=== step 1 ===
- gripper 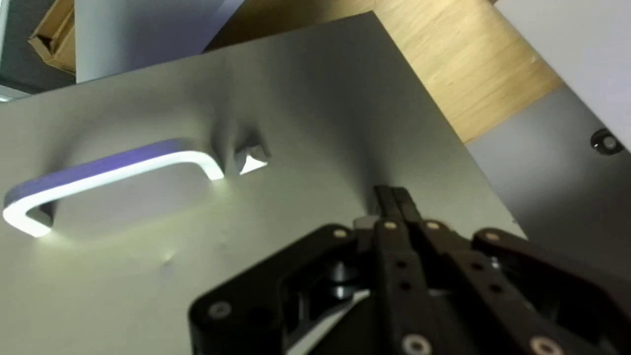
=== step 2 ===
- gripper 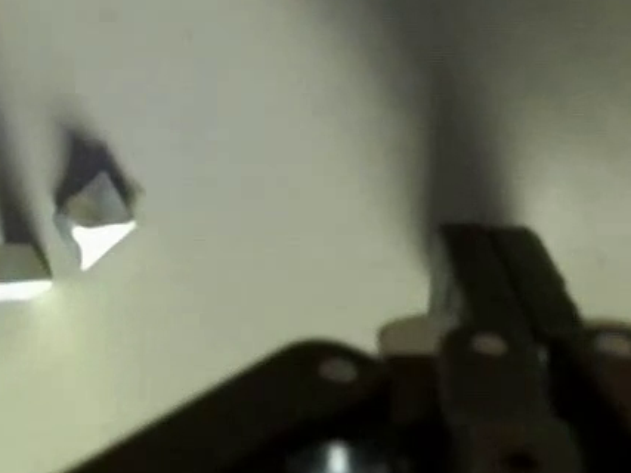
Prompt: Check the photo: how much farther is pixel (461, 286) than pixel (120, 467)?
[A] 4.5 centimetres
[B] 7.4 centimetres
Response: A

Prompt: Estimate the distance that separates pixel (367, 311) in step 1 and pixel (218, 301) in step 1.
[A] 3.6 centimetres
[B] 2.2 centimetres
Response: A

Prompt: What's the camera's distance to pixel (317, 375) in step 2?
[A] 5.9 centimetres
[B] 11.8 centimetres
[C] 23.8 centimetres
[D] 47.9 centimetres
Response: B

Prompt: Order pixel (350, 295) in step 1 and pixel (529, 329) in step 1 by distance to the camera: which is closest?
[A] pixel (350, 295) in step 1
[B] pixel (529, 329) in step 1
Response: B

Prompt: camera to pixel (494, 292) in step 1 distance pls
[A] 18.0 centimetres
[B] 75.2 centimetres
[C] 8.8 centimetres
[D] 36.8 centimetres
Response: C

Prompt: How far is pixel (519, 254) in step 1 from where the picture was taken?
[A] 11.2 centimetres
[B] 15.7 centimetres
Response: A

